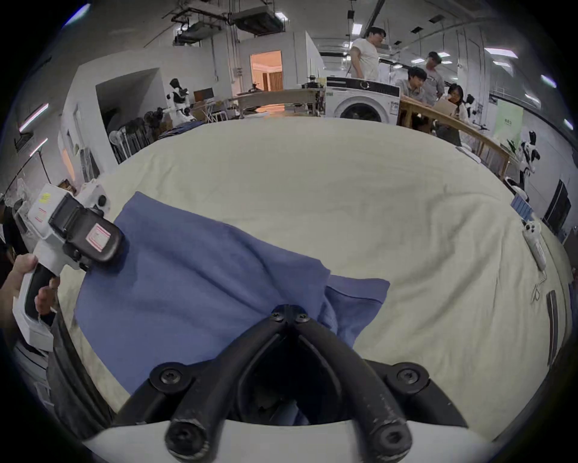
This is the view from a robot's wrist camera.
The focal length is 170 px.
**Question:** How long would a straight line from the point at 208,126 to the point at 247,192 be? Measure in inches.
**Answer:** The distance of the point at 208,126 from the point at 247,192 is about 34.3 inches.

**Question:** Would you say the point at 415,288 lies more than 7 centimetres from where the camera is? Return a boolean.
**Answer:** true

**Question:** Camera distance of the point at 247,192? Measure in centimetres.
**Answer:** Along the camera's viewing axis, the point at 247,192 is 22.3 centimetres out.

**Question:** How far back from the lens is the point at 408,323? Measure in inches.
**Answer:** From the lens, the point at 408,323 is about 3.8 inches away.

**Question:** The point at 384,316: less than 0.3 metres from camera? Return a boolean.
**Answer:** true

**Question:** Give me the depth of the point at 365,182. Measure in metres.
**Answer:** The distance from the camera to the point at 365,182 is 0.231 metres.

